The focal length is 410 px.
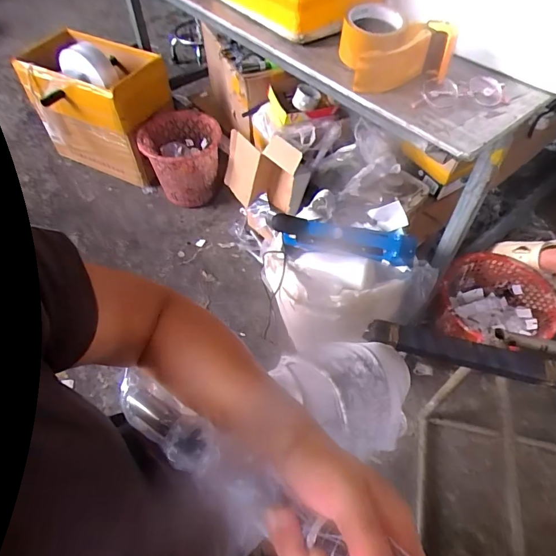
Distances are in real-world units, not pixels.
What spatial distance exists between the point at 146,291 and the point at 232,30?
0.575 meters

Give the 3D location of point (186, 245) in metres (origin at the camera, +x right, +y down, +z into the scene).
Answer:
(-0.321, -0.115, 1.457)

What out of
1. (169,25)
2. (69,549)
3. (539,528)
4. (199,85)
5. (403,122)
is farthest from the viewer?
(169,25)

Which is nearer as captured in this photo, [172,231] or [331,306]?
[331,306]

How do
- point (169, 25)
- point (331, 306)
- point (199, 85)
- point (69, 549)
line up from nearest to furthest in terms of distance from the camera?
point (69, 549) < point (331, 306) < point (199, 85) < point (169, 25)

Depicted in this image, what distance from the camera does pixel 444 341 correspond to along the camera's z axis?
685 millimetres

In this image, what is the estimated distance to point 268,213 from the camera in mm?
1386

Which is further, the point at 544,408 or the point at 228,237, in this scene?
the point at 228,237

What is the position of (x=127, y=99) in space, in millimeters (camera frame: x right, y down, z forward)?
(-510, -603, 1418)

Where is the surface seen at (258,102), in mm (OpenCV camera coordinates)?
(-64, -572, 1357)

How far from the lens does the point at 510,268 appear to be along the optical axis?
3.635ft

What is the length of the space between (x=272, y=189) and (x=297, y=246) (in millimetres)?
415

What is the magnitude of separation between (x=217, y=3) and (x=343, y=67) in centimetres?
30.1

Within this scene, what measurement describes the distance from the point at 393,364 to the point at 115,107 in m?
1.236

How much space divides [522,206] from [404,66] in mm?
998

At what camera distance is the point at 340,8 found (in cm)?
69.3

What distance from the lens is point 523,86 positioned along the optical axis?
61.9 cm

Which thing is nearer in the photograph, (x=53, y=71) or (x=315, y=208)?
(x=315, y=208)

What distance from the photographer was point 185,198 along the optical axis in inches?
59.59

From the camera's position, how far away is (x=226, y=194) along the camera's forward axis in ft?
4.869

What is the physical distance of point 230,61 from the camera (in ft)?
4.471

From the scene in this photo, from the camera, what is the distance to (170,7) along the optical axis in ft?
7.647

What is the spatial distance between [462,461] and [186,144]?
1.349 metres
